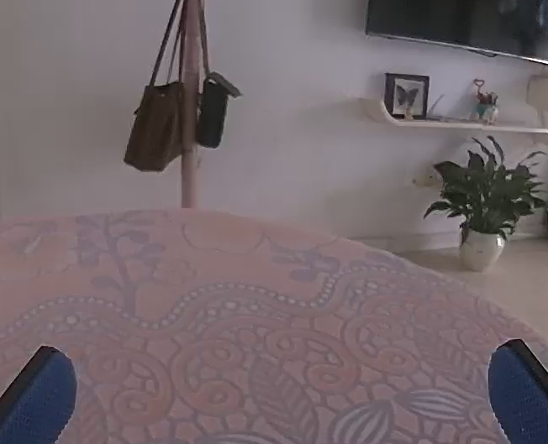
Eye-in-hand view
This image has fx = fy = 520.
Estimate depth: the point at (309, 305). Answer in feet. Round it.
1
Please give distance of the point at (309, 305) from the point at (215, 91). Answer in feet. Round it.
4
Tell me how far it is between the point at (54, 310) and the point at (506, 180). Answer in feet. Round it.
6
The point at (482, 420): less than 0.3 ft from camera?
No.
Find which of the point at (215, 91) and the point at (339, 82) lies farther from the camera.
point at (339, 82)
